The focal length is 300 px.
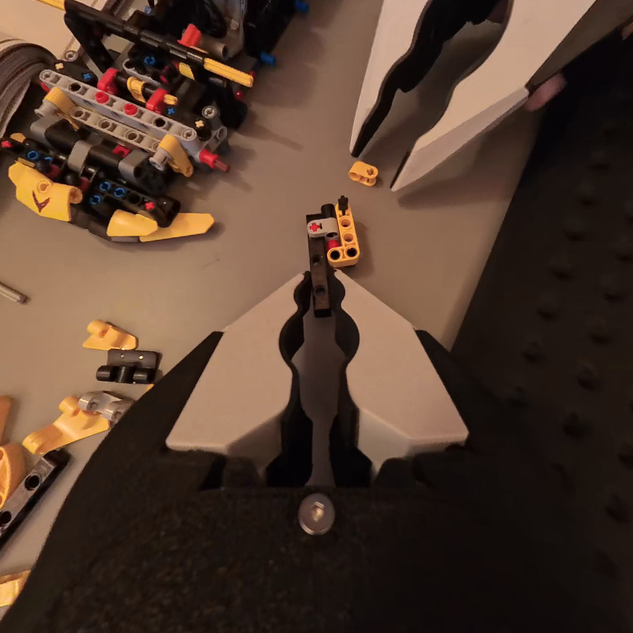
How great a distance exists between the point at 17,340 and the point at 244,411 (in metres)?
0.16

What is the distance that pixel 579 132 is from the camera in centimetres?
15.3

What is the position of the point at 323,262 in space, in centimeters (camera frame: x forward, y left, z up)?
(14.6, -0.4, 2.7)

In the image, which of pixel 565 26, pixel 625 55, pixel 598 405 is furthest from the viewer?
pixel 625 55

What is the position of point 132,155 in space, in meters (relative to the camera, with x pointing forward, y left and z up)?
(0.142, 0.087, 0.077)

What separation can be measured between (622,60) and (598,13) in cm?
11.2

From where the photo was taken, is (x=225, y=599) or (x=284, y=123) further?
(x=284, y=123)

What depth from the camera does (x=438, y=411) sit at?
0.233ft

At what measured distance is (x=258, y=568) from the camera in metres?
0.05

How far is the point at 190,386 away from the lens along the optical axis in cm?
7.9

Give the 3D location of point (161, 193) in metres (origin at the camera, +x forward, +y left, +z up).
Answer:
(0.162, 0.082, 0.066)

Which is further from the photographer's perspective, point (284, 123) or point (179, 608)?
point (284, 123)

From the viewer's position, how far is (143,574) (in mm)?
46

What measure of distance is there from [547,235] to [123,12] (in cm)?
29.0

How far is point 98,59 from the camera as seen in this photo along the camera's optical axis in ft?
0.55

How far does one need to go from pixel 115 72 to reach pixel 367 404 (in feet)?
0.66

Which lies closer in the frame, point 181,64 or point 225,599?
point 225,599

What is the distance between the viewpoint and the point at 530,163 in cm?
16.3

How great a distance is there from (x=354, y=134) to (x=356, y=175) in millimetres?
22

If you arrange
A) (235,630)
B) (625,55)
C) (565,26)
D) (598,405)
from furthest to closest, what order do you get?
(625,55) → (598,405) → (565,26) → (235,630)

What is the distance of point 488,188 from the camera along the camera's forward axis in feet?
0.55

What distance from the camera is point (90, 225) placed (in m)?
0.16

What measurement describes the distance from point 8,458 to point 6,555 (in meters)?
0.04
